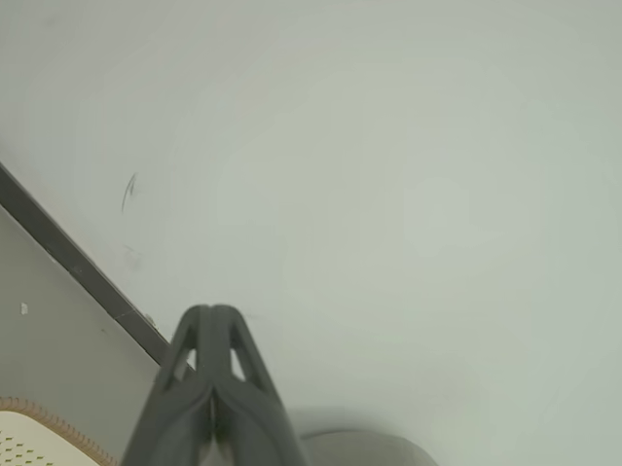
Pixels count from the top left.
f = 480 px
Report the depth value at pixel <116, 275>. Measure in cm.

68.5 cm.

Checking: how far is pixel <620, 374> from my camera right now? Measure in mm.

763 mm.

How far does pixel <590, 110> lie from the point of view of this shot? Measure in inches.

22.6 in.

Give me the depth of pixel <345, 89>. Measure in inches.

21.9 in.

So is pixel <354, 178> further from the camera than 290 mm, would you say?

Yes.

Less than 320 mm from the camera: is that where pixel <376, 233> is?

No.

